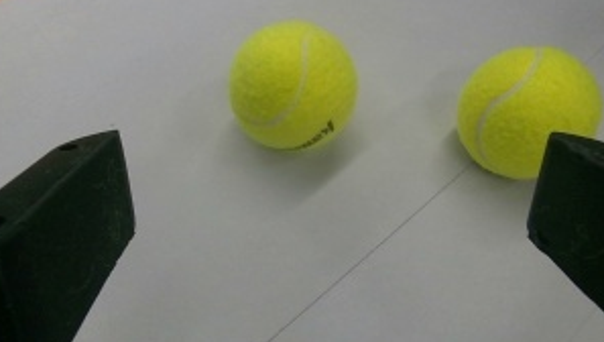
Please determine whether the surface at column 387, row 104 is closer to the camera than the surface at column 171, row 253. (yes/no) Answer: No
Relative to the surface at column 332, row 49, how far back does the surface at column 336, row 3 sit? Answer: 10.5 cm more distance.
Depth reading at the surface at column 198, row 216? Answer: Approximately 22.7 cm.
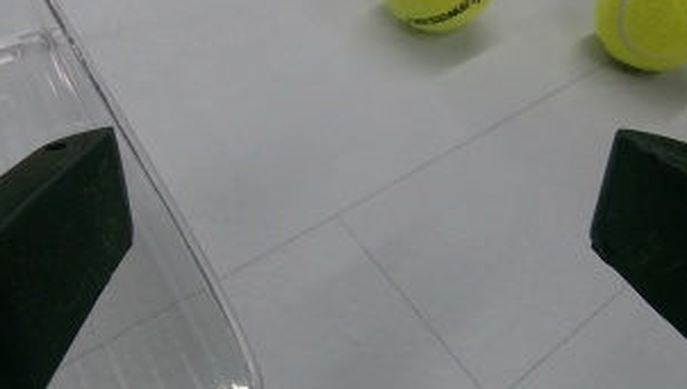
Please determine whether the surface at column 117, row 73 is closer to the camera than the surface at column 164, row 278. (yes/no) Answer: No
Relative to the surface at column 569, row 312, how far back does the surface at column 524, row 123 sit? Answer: 5.9 cm more distance.
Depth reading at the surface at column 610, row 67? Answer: Approximately 28.5 cm.
